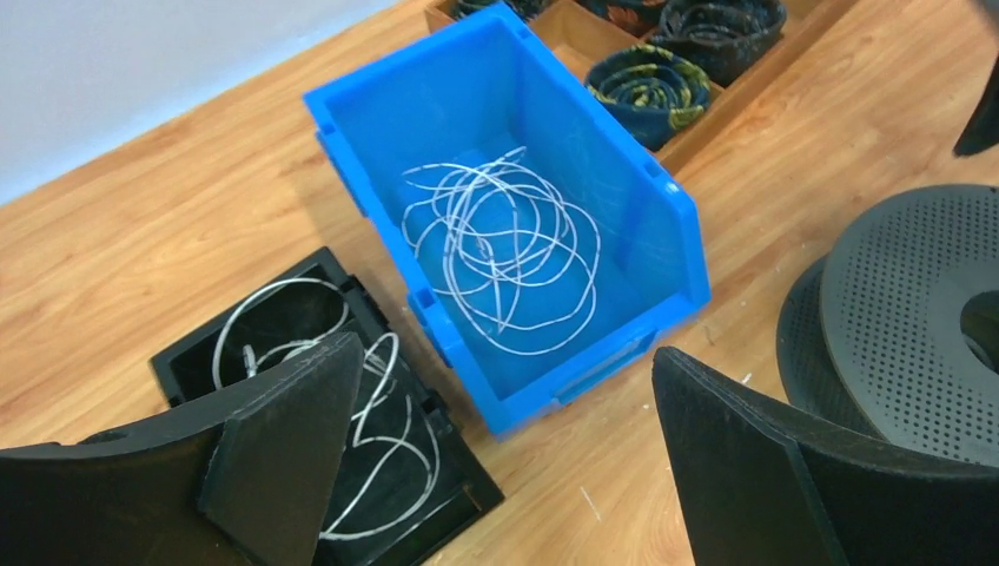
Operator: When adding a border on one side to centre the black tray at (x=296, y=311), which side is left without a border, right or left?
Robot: Right.
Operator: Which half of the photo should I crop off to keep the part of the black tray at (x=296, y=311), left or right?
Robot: Right.
